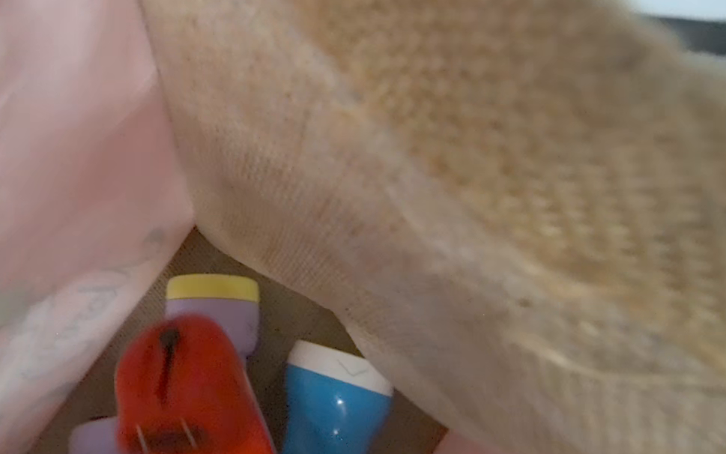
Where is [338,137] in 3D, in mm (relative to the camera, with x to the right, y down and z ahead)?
(-5, -14, 83)

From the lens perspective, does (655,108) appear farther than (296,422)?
No

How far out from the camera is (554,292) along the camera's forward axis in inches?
2.90

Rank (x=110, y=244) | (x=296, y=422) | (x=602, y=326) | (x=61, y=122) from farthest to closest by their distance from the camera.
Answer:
(x=296, y=422)
(x=110, y=244)
(x=61, y=122)
(x=602, y=326)

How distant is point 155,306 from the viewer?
0.780 feet

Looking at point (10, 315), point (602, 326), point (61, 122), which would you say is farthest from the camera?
point (10, 315)

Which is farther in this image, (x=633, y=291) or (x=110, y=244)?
(x=110, y=244)

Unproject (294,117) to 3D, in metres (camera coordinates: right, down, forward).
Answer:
(-0.012, -0.018, 0.088)

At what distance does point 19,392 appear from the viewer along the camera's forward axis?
17.4 centimetres

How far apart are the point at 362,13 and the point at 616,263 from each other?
0.128 ft

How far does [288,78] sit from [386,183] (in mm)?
22

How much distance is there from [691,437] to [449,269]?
3.6 cm

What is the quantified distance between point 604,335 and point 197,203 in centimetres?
18.1

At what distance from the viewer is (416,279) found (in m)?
0.101

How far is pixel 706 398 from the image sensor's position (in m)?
0.077

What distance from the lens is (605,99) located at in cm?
5.3

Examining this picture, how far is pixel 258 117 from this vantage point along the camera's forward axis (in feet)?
0.326

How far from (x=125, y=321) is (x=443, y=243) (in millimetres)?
202

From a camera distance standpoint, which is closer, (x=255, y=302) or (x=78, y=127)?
(x=78, y=127)

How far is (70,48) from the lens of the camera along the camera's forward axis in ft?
0.286

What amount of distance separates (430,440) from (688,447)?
17.9 cm

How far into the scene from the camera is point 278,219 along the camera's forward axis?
0.152 metres

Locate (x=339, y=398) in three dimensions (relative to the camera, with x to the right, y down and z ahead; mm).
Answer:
(-12, 67, 219)
